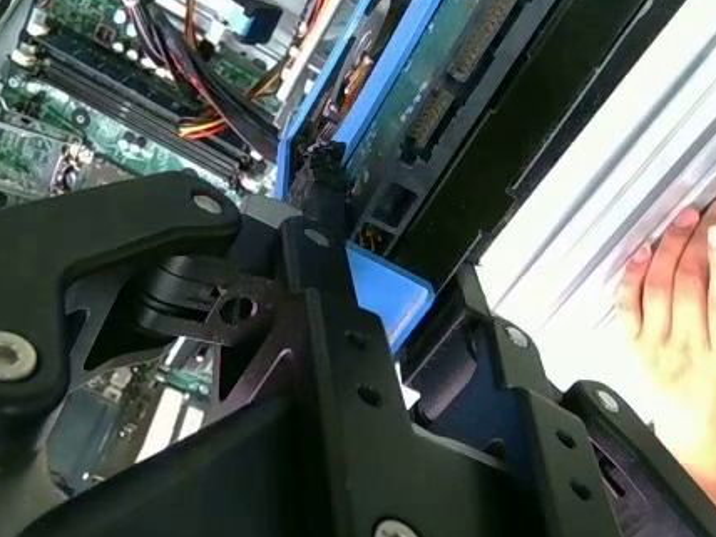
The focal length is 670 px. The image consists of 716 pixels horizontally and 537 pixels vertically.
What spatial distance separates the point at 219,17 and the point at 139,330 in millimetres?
275

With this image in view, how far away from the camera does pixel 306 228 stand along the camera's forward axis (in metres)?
0.12

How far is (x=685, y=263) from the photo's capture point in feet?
1.44

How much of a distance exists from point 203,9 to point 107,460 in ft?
0.95

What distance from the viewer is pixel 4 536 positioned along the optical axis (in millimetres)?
59

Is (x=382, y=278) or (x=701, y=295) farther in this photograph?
(x=701, y=295)

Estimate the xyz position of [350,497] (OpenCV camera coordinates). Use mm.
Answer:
(-1, 23, 66)

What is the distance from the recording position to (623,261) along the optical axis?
0.47m

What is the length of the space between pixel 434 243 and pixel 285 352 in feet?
0.18

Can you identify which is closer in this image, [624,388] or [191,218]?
[191,218]

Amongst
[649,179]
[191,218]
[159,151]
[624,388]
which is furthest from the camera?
[624,388]

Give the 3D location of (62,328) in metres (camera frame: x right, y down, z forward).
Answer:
(-0.033, 0.007, 0.072)

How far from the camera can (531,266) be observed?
47.6cm

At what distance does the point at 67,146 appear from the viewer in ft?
1.35

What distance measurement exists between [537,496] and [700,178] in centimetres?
42.5

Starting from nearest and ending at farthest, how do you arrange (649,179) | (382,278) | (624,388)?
(382,278) → (649,179) → (624,388)

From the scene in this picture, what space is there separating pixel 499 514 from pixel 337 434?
2.6cm

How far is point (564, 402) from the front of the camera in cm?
11.9

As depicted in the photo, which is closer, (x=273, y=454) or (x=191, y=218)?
(x=273, y=454)

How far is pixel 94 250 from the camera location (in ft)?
0.28

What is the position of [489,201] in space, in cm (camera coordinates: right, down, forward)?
(2.6, -1.3, 13.3)

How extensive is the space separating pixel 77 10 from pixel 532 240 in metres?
0.32

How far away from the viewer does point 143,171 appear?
0.42 metres
